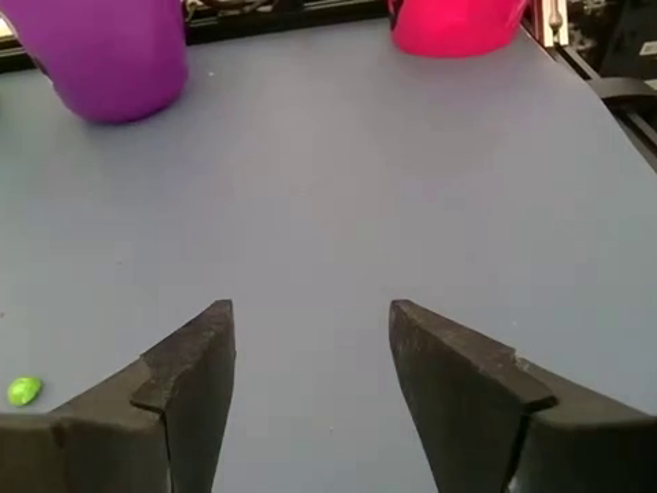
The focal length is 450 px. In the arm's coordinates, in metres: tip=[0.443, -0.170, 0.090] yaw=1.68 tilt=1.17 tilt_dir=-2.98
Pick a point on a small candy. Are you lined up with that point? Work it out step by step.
Small candy: pixel (23, 389)
Spot straight below the gripper: (326, 468)
Offset right in the picture ≈ -0.139 m
Offset up in the picture ≈ 0.040 m
Picture right, in the arm's axes = (cos(yaw), sin(yaw)) = (cos(1.68), sin(1.68)) = (-0.109, 0.994)
Picture up, in the arm's axes = (-sin(yaw), cos(yaw)) = (-0.994, -0.109)
Move = offset right × picture right + offset up × picture up = -0.139 × (-0.109, 0.994) + 0.040 × (-0.994, -0.109) = (-0.025, -0.143) m
Target = tip + move = (0.443, -0.170) + (-0.025, -0.143) = (0.418, -0.313) m
Distance to move = √((-0.025)² + (-0.143)²) = 0.145 m
Lined up (within 0.02 m)? 0.145 ≥ 0.02, so no
